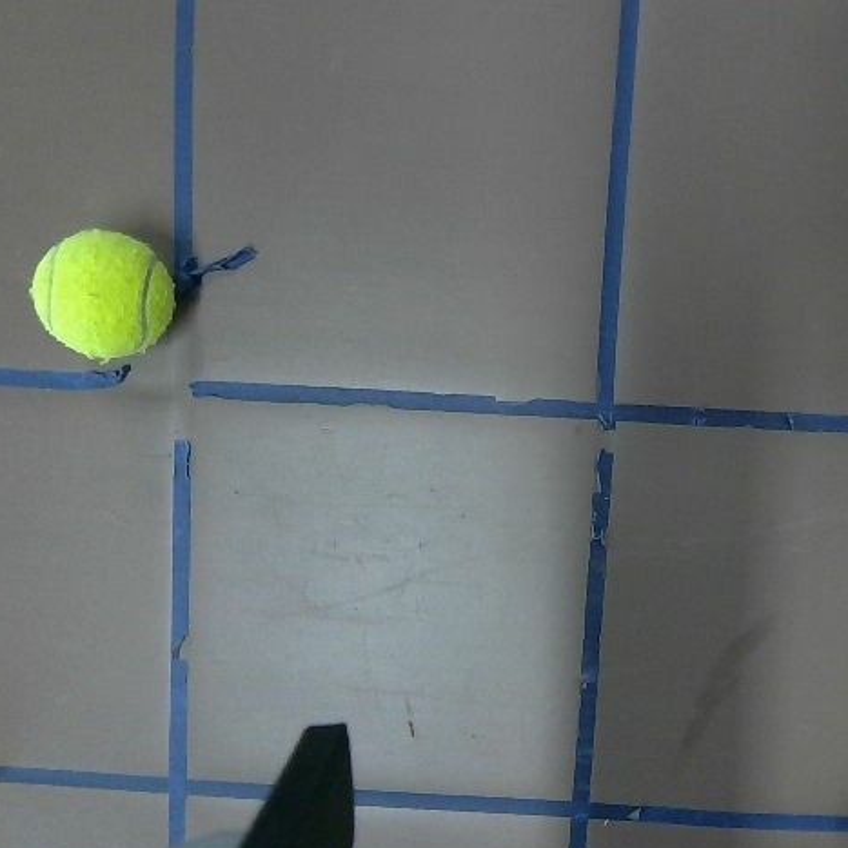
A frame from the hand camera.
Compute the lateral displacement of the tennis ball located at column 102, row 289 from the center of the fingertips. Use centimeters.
22.7 centimeters to the left

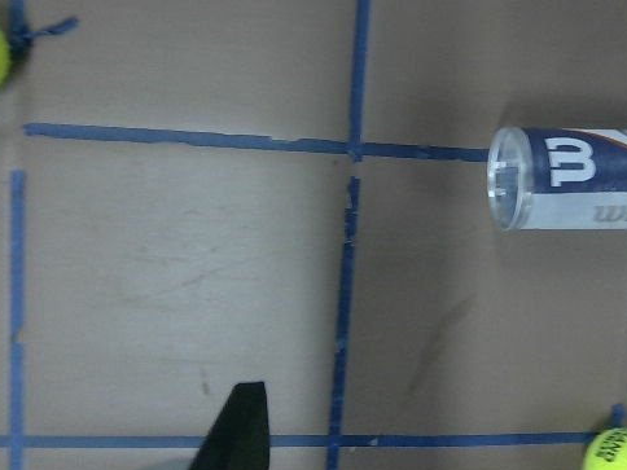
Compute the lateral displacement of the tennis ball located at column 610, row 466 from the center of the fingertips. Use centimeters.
15.0 centimeters to the right

